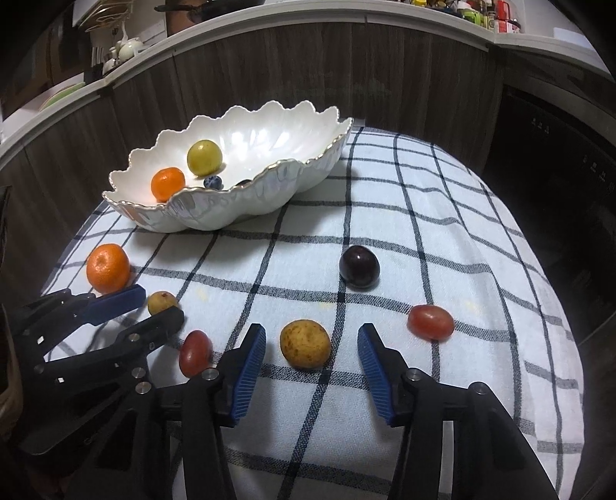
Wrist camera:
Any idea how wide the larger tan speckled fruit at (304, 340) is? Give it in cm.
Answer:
2.5 centimetres.
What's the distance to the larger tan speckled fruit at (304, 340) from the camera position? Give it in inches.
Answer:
4.4 inches.
